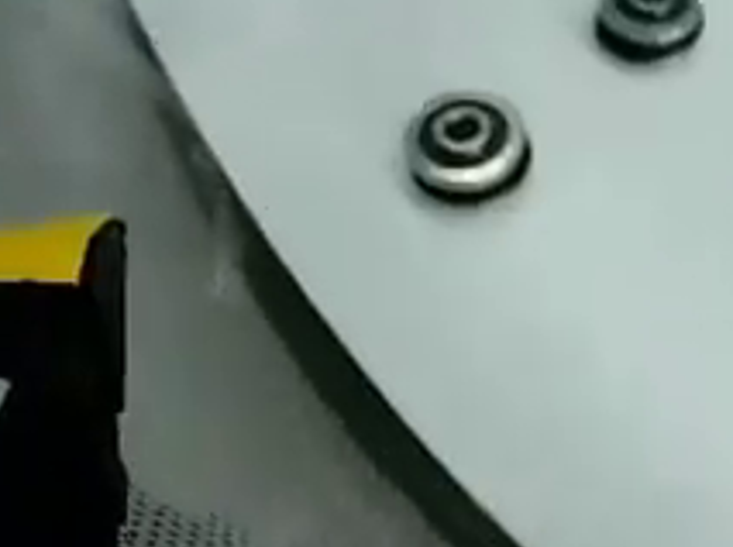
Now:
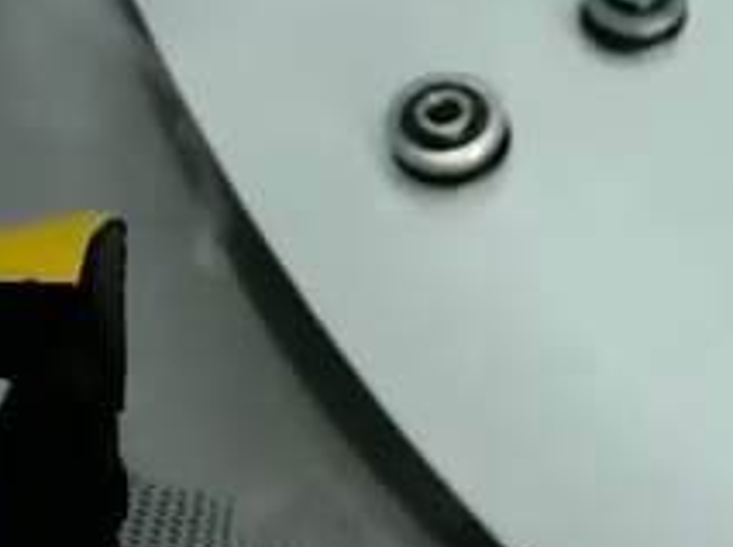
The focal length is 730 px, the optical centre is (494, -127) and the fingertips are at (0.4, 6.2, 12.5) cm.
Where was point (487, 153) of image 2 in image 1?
[507, 169]
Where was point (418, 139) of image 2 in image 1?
[437, 157]
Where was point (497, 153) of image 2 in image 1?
[517, 168]
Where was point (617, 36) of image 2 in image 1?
[634, 45]
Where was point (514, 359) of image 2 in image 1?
[540, 377]
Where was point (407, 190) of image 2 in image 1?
[428, 209]
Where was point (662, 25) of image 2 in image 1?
[678, 34]
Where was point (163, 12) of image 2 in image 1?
[173, 41]
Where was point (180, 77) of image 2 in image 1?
[192, 105]
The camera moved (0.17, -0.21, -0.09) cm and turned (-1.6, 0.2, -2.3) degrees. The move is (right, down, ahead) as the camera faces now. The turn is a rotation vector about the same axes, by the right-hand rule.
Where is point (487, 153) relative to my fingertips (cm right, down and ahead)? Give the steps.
In image 1: (507, 169)
Lens distortion: too large to triangulate
Depth by eye ≈ 23.1 cm
Right of the camera ≈ -0.3 cm
Down from the camera ≈ 9.3 cm
From the fingertips = (right, down, depth) - fingertips = (-0.3, 9.3, 23.1) - (0.4, 6.2, 12.5) = (-0.7, 3.1, 10.6) cm
Between the fingers? no
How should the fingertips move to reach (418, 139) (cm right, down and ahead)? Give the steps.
In image 1: (437, 157)
Lens distortion: too large to triangulate
Depth by eye ≈ 23.1 cm
Right of the camera ≈ -2.6 cm
Down from the camera ≈ 8.9 cm
From the fingertips = (right, down, depth) - fingertips = (-2.6, 8.9, 23.1) - (0.4, 6.2, 12.5) = (-3.0, 2.7, 10.6) cm
Between the fingers? no
